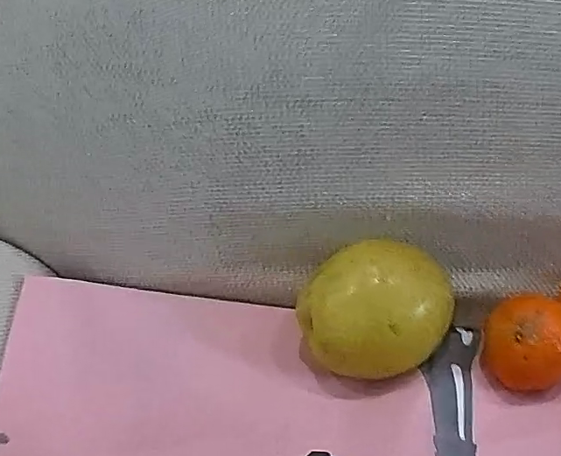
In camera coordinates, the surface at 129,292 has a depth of thirty-three centimetres.
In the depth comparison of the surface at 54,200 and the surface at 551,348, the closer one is the surface at 551,348.
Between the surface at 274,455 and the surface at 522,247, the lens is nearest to the surface at 274,455.
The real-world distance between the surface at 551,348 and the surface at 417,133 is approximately eleven centimetres.
